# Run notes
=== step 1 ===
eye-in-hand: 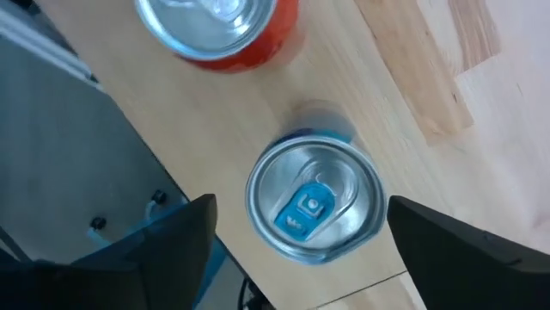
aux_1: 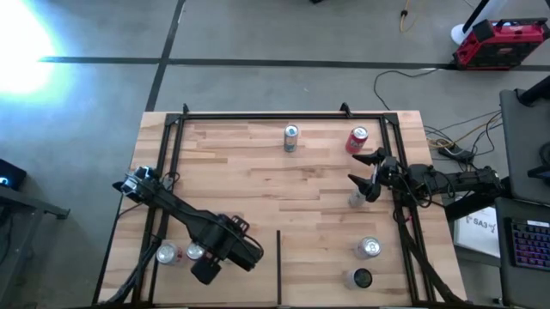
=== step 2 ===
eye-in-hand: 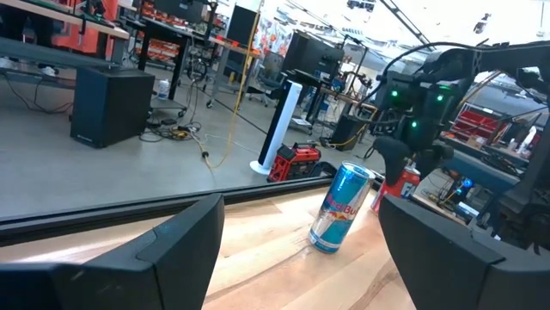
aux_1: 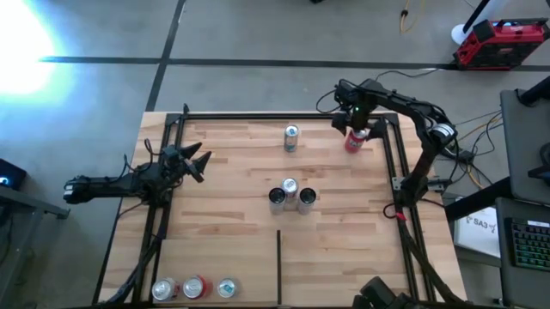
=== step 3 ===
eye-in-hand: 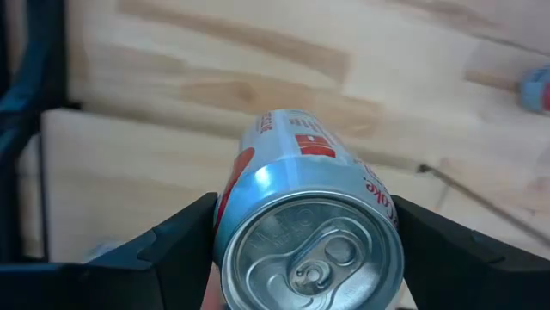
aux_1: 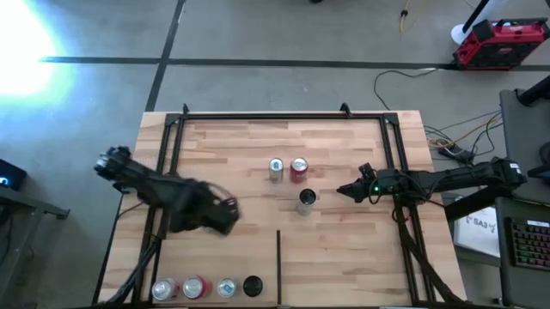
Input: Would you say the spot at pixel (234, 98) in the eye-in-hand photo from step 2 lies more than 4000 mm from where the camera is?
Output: yep
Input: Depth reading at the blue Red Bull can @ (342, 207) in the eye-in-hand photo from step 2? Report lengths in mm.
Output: 388
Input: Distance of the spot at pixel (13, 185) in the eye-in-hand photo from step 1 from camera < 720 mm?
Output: nope
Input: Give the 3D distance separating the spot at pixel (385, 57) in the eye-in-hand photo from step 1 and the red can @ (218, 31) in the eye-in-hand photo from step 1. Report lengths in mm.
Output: 192
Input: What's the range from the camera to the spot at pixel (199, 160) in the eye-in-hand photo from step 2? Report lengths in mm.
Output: 2454
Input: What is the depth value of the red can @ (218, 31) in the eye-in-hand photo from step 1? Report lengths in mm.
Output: 100
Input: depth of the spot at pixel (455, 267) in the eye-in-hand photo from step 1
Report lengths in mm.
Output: 72
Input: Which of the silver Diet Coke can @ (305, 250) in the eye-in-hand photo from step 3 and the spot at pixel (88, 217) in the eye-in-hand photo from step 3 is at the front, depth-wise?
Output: silver Diet Coke can @ (305, 250) in the eye-in-hand photo from step 3
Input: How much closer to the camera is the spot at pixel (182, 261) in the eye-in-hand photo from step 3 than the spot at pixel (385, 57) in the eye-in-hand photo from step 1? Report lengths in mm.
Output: 176
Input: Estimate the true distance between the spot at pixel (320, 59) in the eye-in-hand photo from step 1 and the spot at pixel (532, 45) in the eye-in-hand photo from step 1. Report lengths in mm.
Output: 180
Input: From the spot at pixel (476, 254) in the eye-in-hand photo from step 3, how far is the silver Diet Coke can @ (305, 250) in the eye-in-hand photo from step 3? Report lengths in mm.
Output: 41
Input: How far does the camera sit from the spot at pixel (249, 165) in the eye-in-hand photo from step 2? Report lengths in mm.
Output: 2719
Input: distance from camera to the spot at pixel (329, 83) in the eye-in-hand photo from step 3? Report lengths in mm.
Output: 297
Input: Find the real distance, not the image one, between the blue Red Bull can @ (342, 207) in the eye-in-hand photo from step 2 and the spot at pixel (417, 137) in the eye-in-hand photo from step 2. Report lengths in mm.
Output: 249
